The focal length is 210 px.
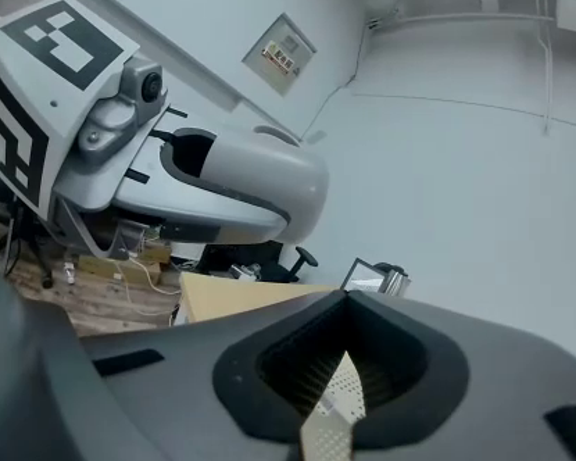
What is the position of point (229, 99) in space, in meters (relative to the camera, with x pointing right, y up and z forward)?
(-0.461, 0.907, 1.343)

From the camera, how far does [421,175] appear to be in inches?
40.40

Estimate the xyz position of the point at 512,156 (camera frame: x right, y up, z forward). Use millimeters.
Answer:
(1135, 341, 635)

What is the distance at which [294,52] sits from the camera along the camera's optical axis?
1306 mm

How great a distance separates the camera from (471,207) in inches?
31.47

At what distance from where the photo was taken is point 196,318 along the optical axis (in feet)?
1.318

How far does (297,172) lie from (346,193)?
1.347m

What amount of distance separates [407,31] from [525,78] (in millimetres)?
1217

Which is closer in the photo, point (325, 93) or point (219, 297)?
point (219, 297)

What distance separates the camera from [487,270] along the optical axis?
0.708 meters

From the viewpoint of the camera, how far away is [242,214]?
0.396 ft

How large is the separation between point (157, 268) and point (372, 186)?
1528mm

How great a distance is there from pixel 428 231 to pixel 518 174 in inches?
22.74

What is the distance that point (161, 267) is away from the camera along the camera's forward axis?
1.451 meters

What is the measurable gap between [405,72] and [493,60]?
2.234 feet

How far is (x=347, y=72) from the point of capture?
1.571 metres

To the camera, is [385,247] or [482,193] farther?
[385,247]

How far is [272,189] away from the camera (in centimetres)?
13.9

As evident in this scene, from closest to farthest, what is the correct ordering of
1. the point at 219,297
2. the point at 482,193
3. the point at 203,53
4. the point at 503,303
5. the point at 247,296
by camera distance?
the point at 219,297 < the point at 247,296 < the point at 503,303 < the point at 482,193 < the point at 203,53

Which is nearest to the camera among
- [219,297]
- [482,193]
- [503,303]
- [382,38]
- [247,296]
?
[219,297]

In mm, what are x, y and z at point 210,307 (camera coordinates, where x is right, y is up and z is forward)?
(-167, -163, 451)

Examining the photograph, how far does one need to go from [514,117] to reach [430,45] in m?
0.989
